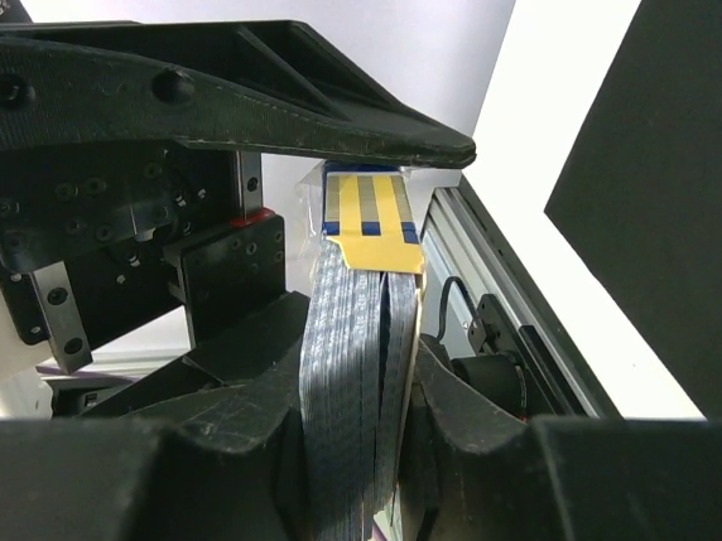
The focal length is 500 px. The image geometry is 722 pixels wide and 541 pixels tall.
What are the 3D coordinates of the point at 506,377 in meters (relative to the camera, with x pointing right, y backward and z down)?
(0.131, -0.443, 0.097)

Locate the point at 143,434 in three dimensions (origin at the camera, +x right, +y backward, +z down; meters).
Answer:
(-0.015, -0.033, 0.011)

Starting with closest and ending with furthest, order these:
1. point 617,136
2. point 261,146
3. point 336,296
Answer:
point 336,296 → point 261,146 → point 617,136

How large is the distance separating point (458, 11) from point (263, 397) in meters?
0.539

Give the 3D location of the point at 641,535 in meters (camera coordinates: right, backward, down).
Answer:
(0.017, -0.029, 0.016)

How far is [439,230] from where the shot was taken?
0.655 meters

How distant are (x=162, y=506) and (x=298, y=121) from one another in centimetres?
11.2

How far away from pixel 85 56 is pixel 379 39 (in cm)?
47.0

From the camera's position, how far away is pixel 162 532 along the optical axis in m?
0.030

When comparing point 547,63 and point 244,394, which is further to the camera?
point 547,63

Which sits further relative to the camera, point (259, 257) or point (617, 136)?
point (617, 136)

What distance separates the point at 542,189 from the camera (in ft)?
1.440

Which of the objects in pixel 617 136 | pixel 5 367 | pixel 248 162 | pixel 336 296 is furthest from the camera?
pixel 617 136

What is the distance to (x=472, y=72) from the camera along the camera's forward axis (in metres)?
0.566

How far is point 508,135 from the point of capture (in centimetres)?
49.4

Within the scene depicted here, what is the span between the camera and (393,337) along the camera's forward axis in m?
0.085

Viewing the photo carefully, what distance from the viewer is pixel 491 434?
0.070m

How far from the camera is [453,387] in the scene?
0.311ft

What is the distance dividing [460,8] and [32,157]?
0.500m

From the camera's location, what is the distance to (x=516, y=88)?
18.66 inches

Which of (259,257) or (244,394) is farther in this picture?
(259,257)

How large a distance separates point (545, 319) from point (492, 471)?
0.437 metres

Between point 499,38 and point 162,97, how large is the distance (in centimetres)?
51.5
